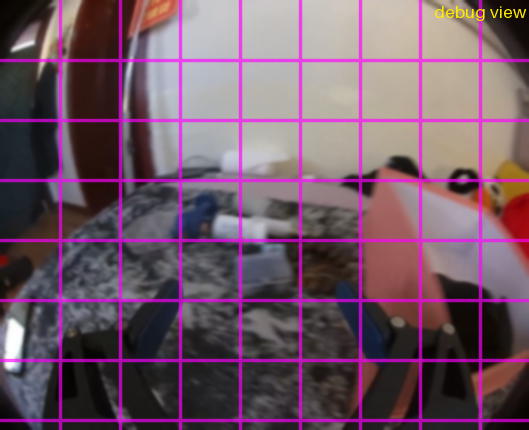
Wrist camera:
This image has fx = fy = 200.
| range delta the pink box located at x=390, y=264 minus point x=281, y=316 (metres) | -0.04 |
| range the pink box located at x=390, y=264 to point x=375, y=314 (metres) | 0.13 |
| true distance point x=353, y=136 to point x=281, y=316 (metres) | 0.55 |
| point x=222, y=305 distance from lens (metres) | 0.22 |
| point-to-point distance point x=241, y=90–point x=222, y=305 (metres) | 0.61 |
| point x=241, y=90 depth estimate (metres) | 0.54 |
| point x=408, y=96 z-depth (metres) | 0.40 |
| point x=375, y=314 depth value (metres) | 0.07 |
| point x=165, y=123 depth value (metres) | 0.67 |
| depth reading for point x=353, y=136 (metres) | 0.53 |
